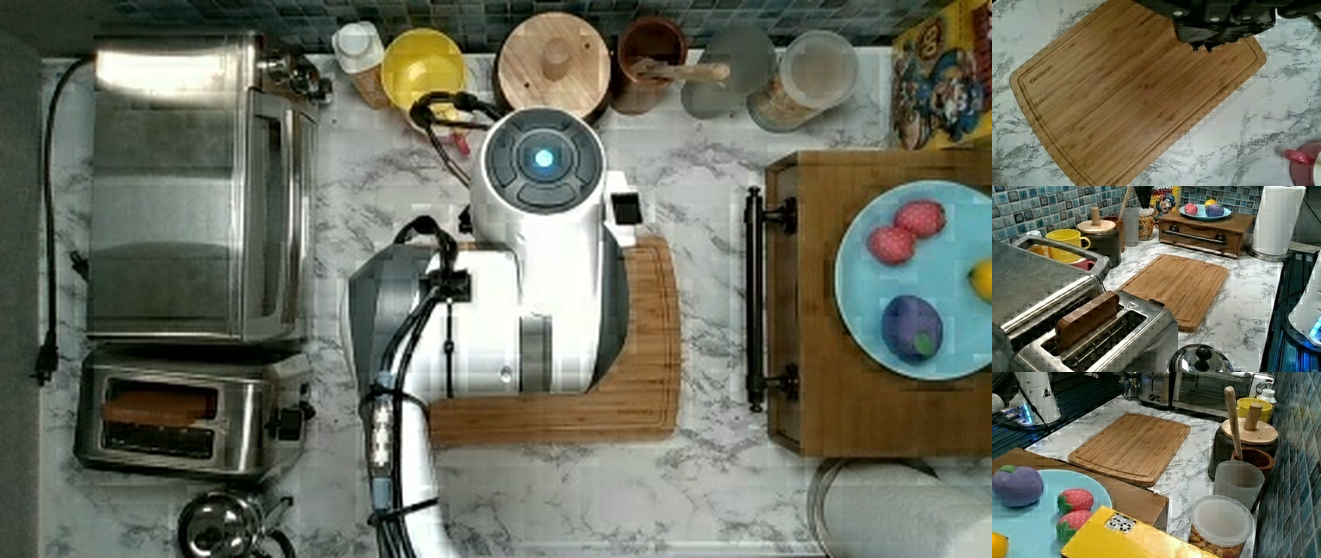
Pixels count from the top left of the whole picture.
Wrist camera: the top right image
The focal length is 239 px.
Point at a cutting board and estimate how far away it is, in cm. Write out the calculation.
Position in the image: (1120, 105)
Endpoints: (1084, 18), (1183, 134)
Apparent span = sqrt((1183 - 1084)^2 + (134 - 18)^2) = 153 px
True span: about 29.2 cm
Depth = focal length * true span / apparent span = 239 * 29.2 / 153 = 45.6 cm
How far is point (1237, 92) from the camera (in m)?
0.445
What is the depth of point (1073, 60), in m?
0.450
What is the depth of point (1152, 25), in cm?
46.1
